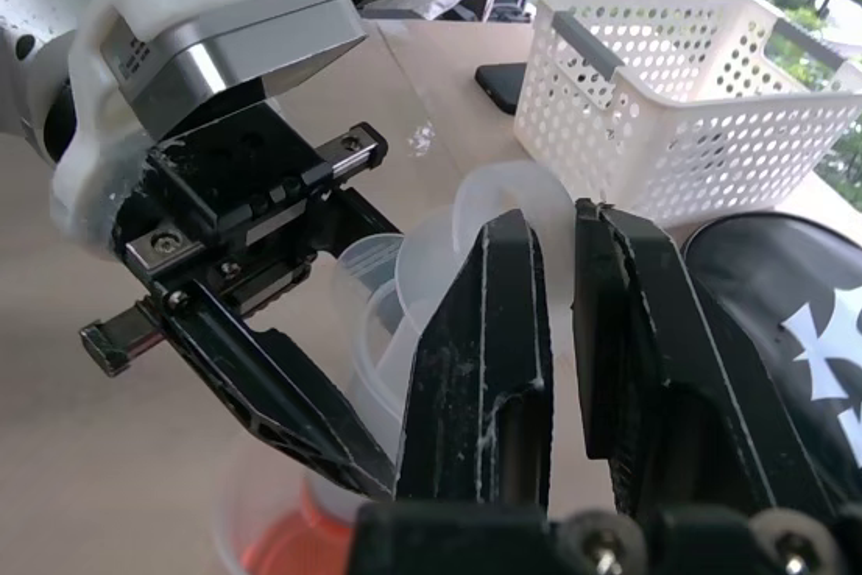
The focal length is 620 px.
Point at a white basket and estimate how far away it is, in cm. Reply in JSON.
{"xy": [657, 106], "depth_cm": 35.8}
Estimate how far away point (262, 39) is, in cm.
11.6
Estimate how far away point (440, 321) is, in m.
0.069
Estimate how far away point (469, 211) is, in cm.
11.1
